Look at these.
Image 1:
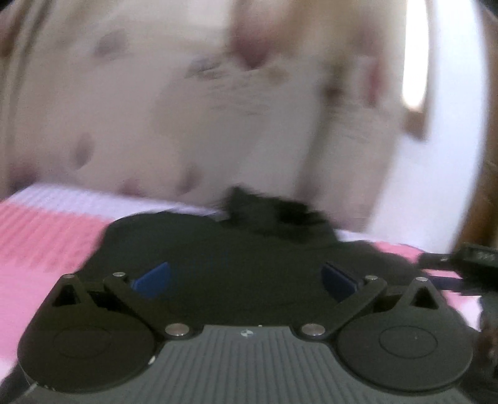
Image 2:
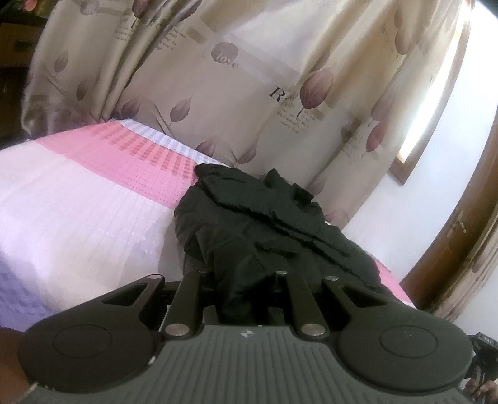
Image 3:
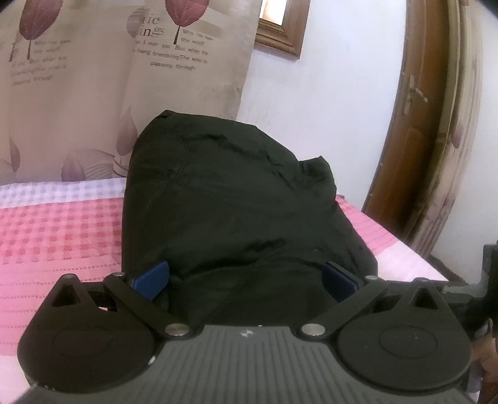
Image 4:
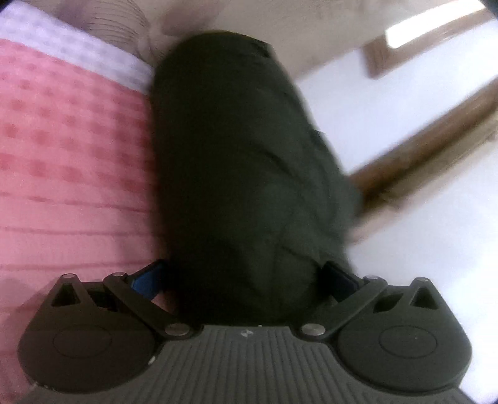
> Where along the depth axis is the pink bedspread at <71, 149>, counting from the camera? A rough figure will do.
10cm.
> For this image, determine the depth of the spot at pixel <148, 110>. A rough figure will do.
19cm.
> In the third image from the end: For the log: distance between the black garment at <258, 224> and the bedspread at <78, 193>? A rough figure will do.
31cm.
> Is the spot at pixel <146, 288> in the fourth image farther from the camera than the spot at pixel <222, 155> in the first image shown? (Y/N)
N.
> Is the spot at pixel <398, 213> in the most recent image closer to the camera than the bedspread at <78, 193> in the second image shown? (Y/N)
N.
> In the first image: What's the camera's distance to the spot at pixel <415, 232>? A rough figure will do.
65cm.
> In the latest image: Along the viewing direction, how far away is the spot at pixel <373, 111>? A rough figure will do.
54cm.
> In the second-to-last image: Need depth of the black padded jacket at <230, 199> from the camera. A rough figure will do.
21cm.
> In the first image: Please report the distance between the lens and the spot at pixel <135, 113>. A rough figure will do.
40cm.
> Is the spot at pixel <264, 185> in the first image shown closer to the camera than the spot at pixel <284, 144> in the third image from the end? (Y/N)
Y.
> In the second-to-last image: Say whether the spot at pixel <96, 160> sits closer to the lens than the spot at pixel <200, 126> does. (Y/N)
N.
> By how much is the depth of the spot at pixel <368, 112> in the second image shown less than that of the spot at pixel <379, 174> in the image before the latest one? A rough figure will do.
10cm.
